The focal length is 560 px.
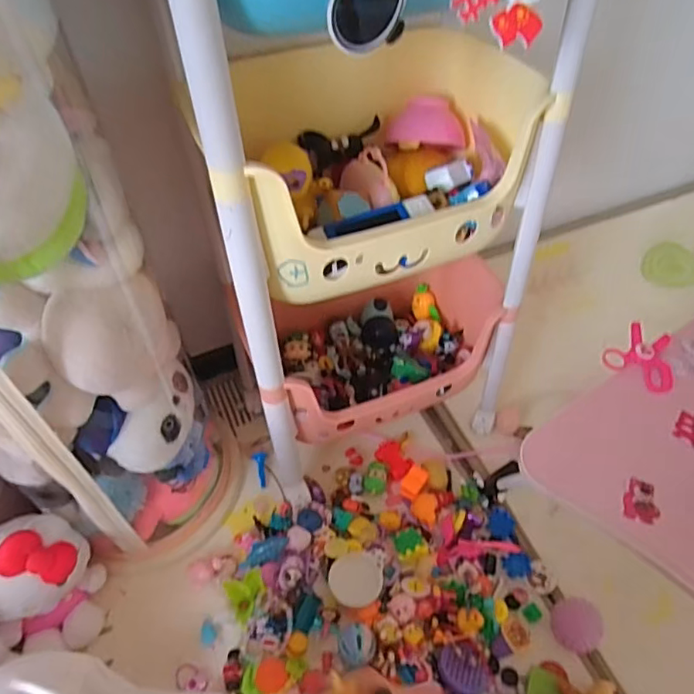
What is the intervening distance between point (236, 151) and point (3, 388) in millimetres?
290

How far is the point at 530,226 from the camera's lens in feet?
2.14

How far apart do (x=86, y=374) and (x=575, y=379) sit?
31.83 inches

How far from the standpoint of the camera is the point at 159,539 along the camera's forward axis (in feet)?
2.60

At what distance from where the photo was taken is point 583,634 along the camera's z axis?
70.9cm

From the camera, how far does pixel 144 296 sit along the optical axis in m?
0.57

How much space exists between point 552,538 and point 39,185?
0.79 meters

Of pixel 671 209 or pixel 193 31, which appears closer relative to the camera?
pixel 193 31

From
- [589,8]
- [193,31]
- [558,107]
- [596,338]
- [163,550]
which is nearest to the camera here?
[193,31]

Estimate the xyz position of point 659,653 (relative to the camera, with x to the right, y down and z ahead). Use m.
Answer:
(0.403, 0.395, 0.719)

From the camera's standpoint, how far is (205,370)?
0.99 meters

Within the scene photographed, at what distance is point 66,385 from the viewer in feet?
1.82

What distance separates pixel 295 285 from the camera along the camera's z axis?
0.59 metres

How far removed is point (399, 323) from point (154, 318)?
0.46 meters

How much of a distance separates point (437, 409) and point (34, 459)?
0.60m

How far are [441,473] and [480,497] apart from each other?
69 millimetres

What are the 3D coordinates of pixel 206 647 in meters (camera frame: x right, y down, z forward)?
(-0.185, 0.397, 0.738)

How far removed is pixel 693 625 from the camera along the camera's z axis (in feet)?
2.26

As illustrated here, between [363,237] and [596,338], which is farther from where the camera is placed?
[596,338]

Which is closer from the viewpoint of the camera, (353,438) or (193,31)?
(193,31)

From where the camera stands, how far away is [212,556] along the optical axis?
805mm

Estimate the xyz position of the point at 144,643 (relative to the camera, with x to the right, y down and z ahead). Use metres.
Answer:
(-0.273, 0.399, 0.751)

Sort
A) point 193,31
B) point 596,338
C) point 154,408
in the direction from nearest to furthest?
point 193,31 → point 154,408 → point 596,338
